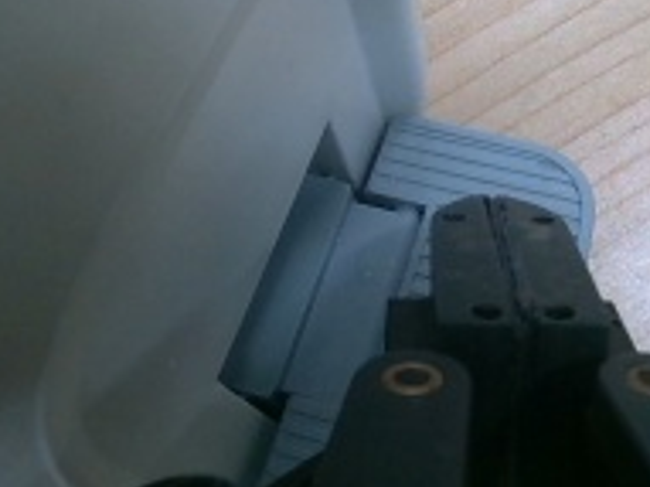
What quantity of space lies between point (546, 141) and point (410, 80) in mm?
40

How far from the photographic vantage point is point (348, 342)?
0.320 feet

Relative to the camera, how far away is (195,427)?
0.086m

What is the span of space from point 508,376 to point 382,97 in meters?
0.050

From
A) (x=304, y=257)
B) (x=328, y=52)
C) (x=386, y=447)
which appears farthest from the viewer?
(x=304, y=257)

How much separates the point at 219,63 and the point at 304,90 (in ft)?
0.064

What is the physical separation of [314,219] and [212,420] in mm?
32

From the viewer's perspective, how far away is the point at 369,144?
115 millimetres

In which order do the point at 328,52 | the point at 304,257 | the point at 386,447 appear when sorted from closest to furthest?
the point at 386,447 → the point at 328,52 → the point at 304,257

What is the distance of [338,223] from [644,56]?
0.079 m

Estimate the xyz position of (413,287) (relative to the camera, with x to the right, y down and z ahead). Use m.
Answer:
(0.012, 0.006, 0.099)

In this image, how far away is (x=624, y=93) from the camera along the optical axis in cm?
13.8

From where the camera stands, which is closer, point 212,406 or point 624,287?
point 212,406

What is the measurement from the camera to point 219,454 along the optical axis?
3.55 inches

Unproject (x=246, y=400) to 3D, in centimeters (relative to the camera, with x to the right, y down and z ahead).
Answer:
(-1.0, 2.0, 9.7)

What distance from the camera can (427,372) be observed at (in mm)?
72

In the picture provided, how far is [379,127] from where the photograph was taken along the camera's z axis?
12.1cm

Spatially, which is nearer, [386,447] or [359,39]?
[386,447]

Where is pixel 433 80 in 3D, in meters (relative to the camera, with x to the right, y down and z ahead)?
(0.023, -0.034, 0.151)

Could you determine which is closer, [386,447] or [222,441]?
[386,447]

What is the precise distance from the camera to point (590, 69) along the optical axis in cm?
14.2

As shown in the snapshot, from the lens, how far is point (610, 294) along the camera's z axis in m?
0.124

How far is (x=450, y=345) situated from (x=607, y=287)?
60 millimetres
